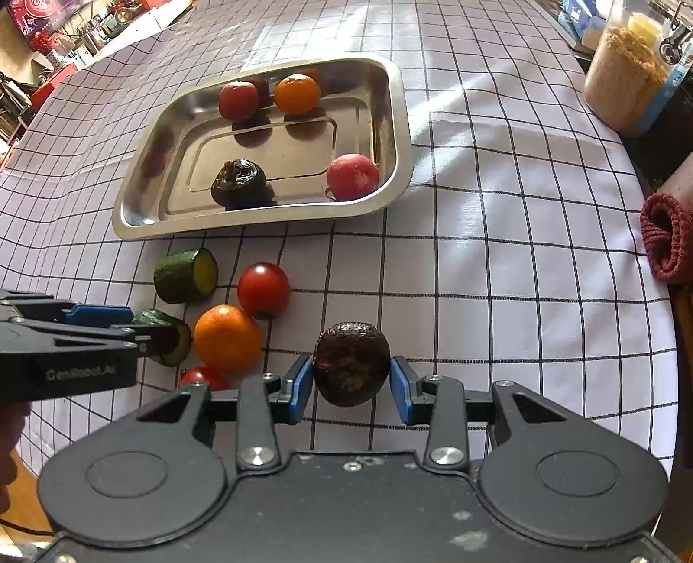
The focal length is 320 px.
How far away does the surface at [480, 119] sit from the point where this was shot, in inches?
Its depth is about 9.5 inches.
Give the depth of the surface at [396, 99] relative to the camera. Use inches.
It's 8.7 inches away.
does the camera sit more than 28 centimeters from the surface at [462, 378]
no
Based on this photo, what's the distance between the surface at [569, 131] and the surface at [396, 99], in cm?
Roughly 17.2 centimeters in a straight line.
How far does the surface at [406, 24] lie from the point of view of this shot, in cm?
Roughly 31.7 centimeters from the viewpoint.
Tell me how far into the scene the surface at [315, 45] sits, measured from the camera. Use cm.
Its depth is about 31.7 centimeters.
